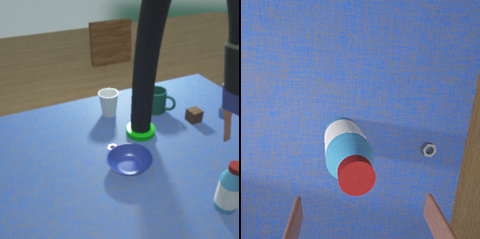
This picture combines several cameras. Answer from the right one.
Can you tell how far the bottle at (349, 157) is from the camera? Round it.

16 centimetres

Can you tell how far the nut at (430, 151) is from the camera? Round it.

30 centimetres

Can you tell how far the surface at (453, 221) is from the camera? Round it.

143 centimetres

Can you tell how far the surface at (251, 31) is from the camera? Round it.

22 centimetres

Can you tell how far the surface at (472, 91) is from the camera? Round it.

29 centimetres

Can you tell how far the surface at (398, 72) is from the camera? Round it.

26 centimetres

